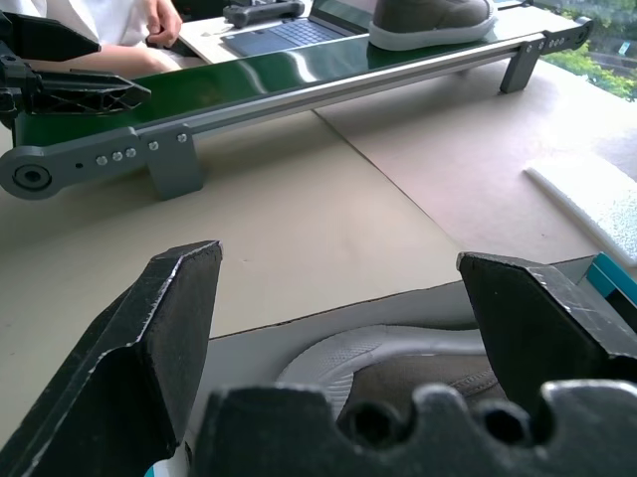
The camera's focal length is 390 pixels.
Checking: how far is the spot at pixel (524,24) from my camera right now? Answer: Maybe 0.470 m.
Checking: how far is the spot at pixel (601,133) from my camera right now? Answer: Maybe 0.427 m.
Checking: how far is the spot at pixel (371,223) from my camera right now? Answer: Maybe 0.319 m.
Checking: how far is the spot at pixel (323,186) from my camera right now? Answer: Maybe 0.352 m.
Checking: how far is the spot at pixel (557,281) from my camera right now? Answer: Maybe 0.072 m.
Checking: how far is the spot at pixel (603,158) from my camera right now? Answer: Maybe 0.397 m.
